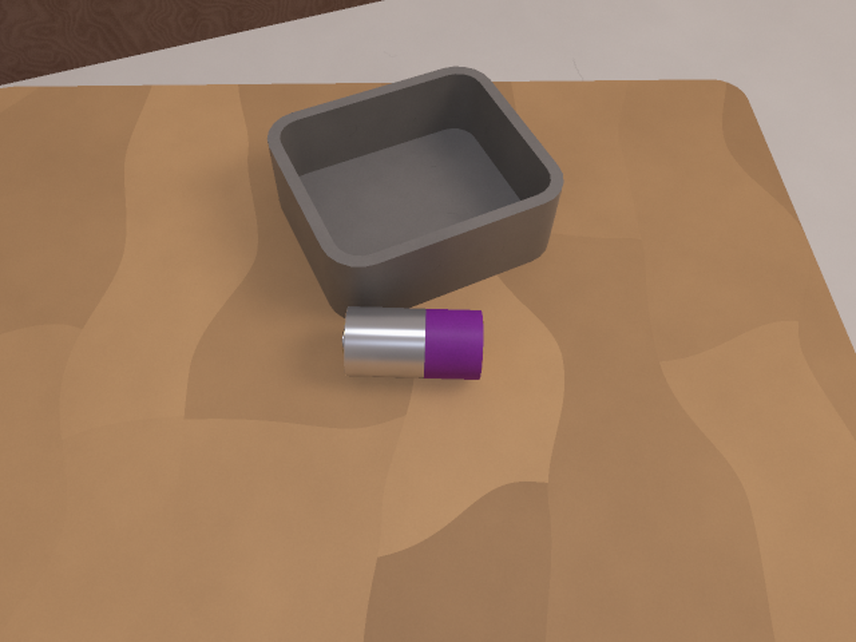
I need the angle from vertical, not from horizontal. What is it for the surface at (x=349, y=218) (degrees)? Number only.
90
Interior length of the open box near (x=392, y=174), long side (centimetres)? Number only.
9.1
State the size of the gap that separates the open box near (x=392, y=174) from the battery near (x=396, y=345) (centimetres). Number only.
0.4
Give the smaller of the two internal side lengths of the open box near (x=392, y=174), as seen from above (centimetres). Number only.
7.7
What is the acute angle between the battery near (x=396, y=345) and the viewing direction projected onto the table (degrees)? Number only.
88
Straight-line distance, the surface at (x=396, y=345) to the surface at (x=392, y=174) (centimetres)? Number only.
10.3
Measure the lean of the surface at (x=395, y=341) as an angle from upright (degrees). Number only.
60
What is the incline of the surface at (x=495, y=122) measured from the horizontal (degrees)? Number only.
90
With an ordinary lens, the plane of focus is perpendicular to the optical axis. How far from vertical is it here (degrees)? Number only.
57
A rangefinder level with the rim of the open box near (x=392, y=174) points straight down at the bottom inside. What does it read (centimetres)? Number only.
3.1
